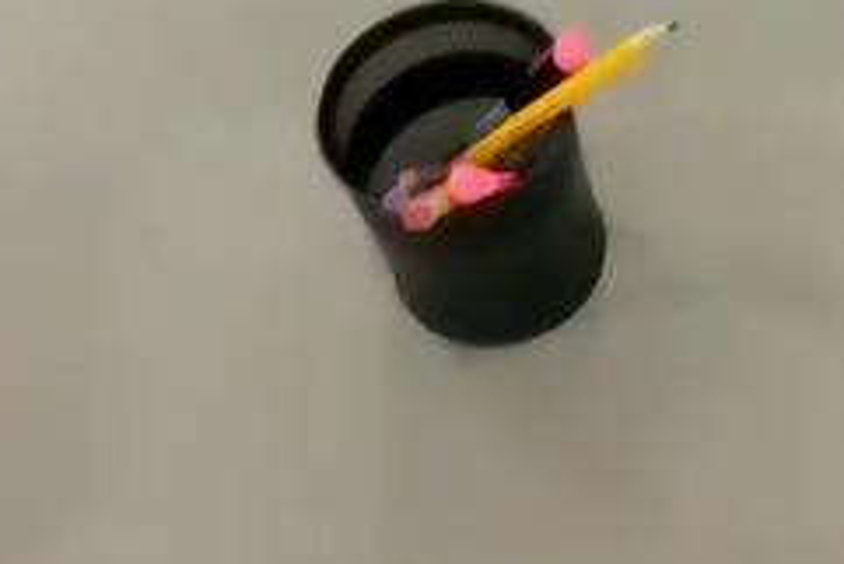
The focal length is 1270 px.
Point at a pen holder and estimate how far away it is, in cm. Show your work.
Position in the image: (495, 274)
Endpoints: (410, 13), (509, 342)
Size in pixels = sqrt((509 - 410)**2 + (342 - 13)**2) = 344 px
Physical size ~ 12.2 cm
Distance = focal length * physical size / size in pixels = 1270 * 12.2 / 344 = 45.0 cm
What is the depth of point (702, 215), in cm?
47.4
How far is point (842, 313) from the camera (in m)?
0.452
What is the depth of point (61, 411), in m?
0.478
